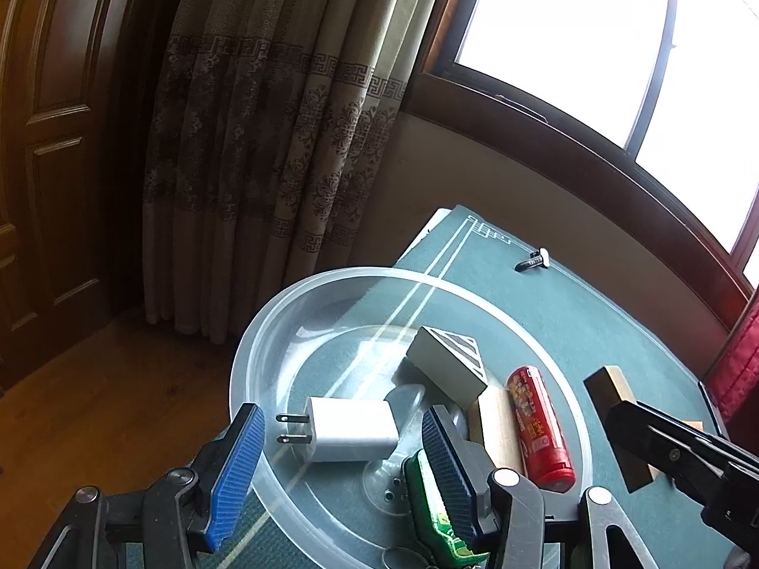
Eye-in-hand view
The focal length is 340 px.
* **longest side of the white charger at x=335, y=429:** 55 millimeters
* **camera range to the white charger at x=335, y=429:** 151 millimeters
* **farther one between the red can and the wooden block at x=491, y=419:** the wooden block
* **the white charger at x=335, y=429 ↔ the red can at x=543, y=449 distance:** 122 millimeters
